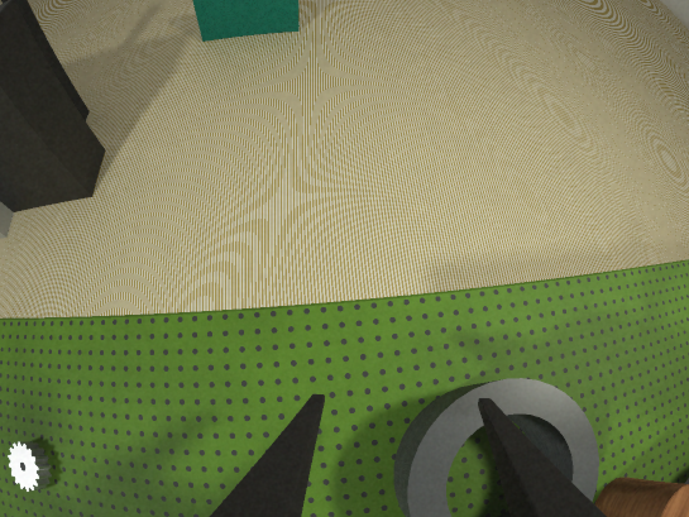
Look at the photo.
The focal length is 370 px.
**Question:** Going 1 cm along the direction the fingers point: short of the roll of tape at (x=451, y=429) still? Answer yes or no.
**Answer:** yes

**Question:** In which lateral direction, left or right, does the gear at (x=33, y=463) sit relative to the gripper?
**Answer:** left

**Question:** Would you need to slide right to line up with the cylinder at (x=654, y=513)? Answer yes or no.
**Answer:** yes

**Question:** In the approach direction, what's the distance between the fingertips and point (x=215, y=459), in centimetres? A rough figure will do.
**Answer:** approximately 3 cm

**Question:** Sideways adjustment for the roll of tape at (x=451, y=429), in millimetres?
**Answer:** 26 mm to the right

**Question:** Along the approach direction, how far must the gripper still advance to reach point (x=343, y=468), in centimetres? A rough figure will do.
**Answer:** approximately 4 cm

